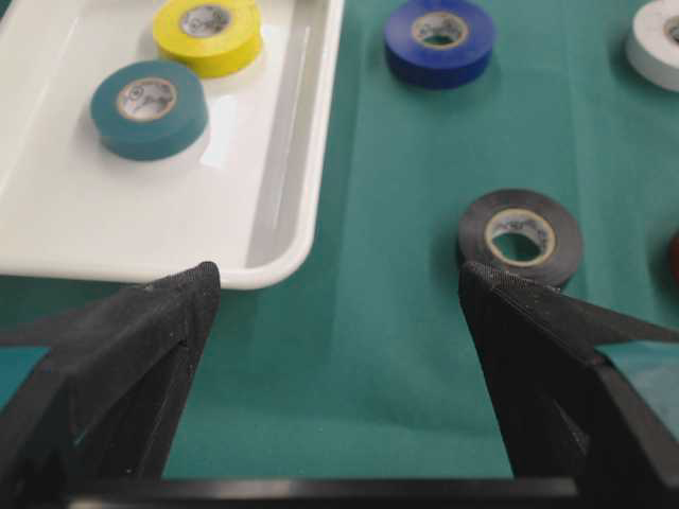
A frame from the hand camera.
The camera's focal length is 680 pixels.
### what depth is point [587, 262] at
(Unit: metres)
It's roughly 0.378 m from the lens.

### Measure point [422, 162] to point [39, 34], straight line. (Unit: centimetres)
It comes to 28.5 cm.

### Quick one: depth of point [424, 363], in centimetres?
Around 35.0 cm.

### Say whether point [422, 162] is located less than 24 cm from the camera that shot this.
no

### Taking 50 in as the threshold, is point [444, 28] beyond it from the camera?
no

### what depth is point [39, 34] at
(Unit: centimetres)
47.3 cm or so.

